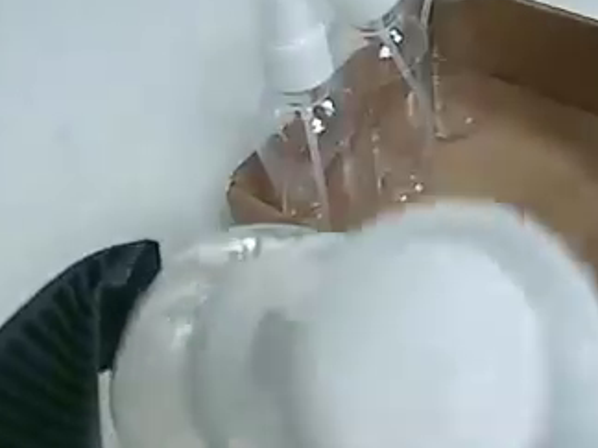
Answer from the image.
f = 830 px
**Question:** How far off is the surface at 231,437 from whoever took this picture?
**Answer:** 9.8 cm.

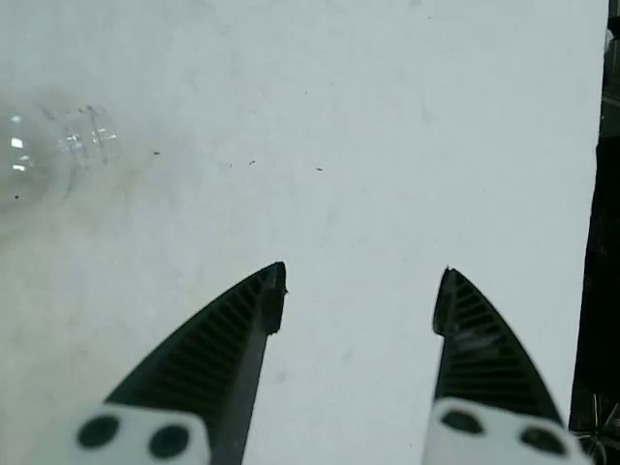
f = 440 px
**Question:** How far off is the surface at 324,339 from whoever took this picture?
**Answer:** 23.1 cm.

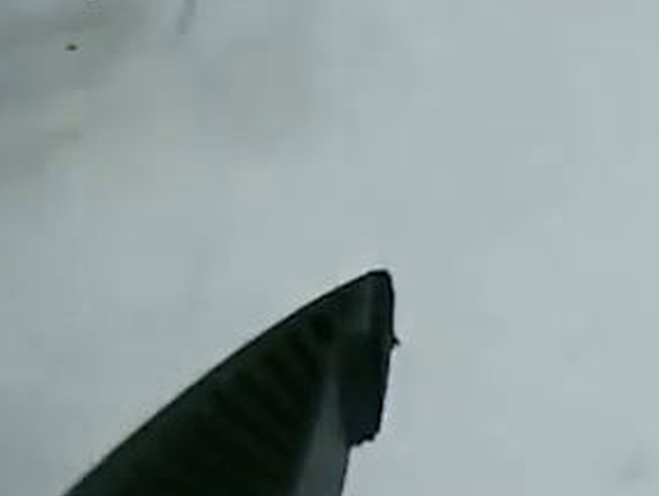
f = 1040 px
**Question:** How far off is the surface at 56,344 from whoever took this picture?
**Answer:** 18.6 cm.

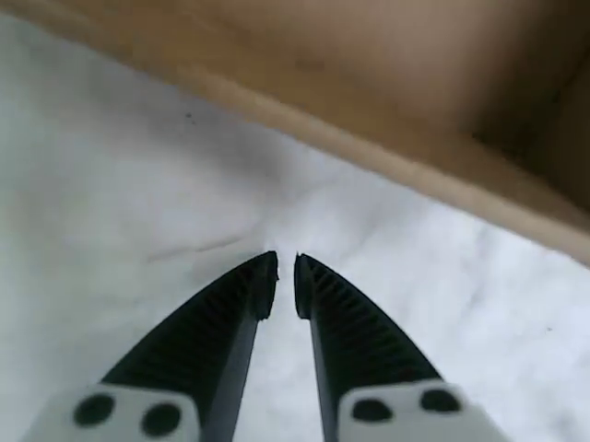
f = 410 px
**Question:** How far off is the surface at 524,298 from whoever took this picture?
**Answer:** 13.8 cm.

